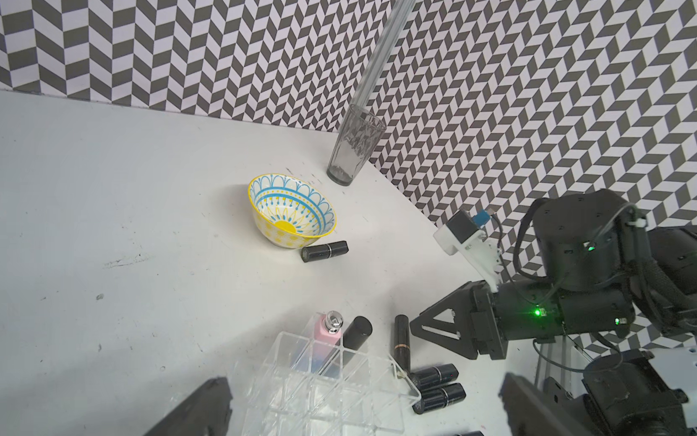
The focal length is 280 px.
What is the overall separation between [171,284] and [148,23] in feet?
1.22

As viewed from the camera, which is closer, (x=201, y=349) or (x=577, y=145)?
(x=201, y=349)

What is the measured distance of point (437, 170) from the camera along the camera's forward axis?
734mm

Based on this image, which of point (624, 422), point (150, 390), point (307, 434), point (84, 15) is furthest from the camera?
point (84, 15)

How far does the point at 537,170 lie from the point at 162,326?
2.293 ft

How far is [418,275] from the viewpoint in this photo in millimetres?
508

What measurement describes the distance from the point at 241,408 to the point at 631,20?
0.79m

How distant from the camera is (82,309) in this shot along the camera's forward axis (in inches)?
9.14

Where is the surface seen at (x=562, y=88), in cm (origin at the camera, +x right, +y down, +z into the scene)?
(42.6, -24.2, 55.8)

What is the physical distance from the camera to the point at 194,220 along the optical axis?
1.153ft

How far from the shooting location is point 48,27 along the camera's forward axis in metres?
0.36

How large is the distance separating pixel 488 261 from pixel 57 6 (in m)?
0.58

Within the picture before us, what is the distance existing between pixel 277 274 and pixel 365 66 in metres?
0.63

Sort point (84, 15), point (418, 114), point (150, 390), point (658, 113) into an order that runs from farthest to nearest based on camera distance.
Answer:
1. point (418, 114)
2. point (658, 113)
3. point (84, 15)
4. point (150, 390)

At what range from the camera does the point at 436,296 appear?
0.49 m

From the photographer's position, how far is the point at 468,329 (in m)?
0.29

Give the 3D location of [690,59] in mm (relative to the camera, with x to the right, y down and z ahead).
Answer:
(554, -245, 451)

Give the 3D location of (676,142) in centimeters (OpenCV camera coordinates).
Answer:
(56.3, -12.5, 47.4)

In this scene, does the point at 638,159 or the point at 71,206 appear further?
the point at 638,159

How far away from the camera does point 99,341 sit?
0.729ft

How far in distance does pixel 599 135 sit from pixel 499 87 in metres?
0.21

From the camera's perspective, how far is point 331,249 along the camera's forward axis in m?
0.41

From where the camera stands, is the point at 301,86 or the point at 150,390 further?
the point at 301,86
